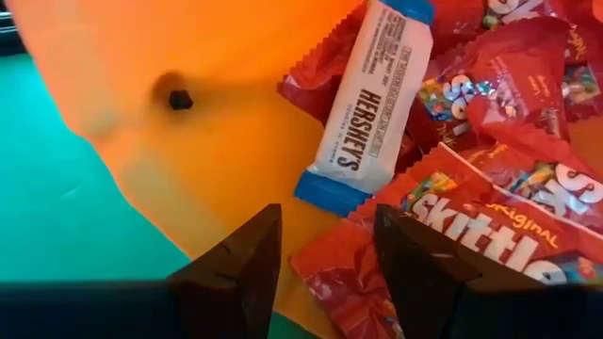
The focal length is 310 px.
<question>Can you tell how far the surface at (462,315) is from the camera in m? Use a full sentence.</question>
<answer>In this image, the depth of the surface at (462,315) is roughly 0.060 m.</answer>
<question>Is it more than 0.2 m from the camera to the surface at (453,306)? (yes/no)</question>
<answer>no</answer>
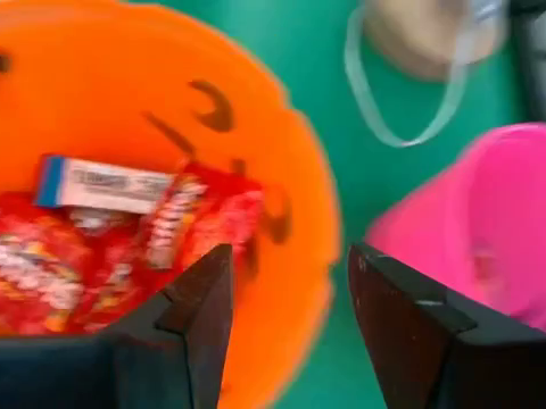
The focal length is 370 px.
<question>Can you tell how far the surface at (149,178) is from the camera in m? Use a full sentence.</question>
<answer>In this image, the depth of the surface at (149,178) is roughly 0.213 m.</answer>
<question>Is it more than 0.3 m from the camera to the surface at (391,58)? (yes/no)</question>
<answer>yes</answer>
